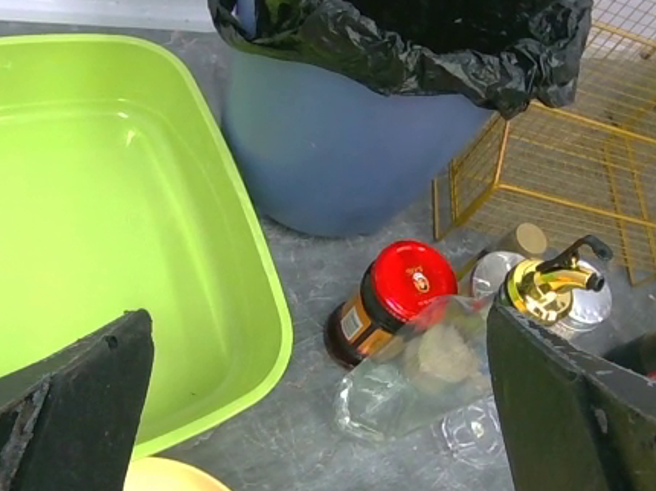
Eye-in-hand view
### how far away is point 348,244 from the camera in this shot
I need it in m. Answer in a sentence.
Along the camera's viewing axis, point 348,244 is 0.597 meters out.

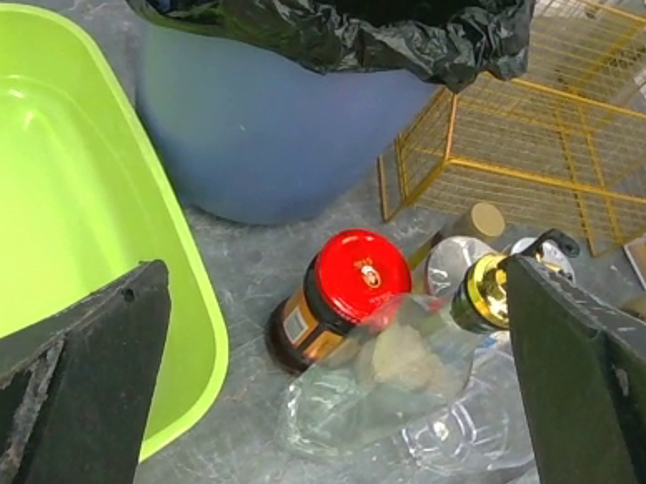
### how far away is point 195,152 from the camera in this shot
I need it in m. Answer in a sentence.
Along the camera's viewing axis, point 195,152 is 0.470 meters out.

